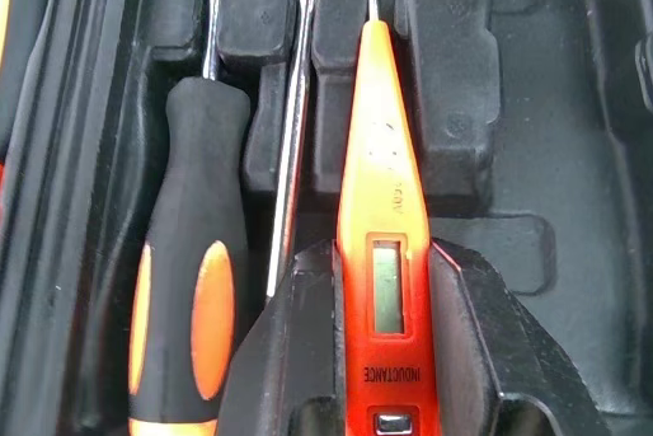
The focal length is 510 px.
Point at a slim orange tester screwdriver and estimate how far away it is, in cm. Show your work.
Position in the image: (380, 291)
Endpoints: (338, 242), (428, 240)
Span in the image = sqrt((428 - 338)^2 + (242 - 240)^2) = 90 px
Real span: about 1.6 cm
Depth = focal length * real span / span in the image = 510 * 1.6 / 90 = 9.1 cm
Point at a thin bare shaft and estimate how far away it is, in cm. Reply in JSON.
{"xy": [294, 140], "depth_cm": 11.4}
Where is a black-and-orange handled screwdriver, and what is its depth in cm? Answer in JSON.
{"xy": [186, 305], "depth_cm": 10.3}
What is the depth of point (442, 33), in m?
0.114
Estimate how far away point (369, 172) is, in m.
0.096
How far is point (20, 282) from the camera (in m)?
0.105
